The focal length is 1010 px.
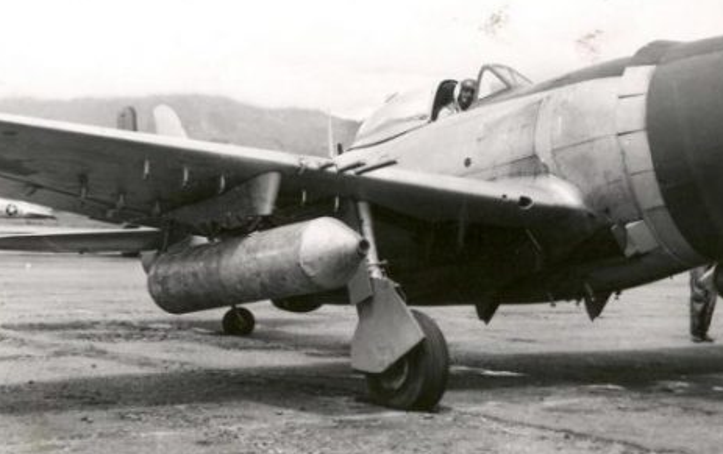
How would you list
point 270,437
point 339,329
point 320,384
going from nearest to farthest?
point 270,437
point 320,384
point 339,329

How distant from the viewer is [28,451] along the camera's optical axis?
189 inches

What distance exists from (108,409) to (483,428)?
7.31 ft

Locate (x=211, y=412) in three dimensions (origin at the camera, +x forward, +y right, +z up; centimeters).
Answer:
(595, -86, -107)

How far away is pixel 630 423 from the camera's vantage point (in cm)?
549

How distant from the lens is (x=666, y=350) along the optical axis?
9.94 m

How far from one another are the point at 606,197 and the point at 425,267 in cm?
160

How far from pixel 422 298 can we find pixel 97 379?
243 centimetres

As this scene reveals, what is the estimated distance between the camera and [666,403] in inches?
247

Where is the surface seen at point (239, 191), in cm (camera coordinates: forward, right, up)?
(623, -74, 22)

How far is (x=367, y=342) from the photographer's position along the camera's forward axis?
19.7 ft

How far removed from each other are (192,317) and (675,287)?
579 inches

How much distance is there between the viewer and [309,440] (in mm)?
5063

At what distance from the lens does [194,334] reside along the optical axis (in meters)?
11.2

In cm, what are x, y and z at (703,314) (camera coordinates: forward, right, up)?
(1074, 372, -96)

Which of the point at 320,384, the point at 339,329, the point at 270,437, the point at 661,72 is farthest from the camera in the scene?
the point at 339,329

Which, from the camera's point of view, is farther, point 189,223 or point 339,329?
point 339,329

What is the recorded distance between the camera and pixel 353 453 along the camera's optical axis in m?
4.74

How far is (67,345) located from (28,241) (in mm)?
1435

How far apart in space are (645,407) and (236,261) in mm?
2628

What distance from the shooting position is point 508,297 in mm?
7330

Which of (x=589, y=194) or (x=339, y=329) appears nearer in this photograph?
(x=589, y=194)
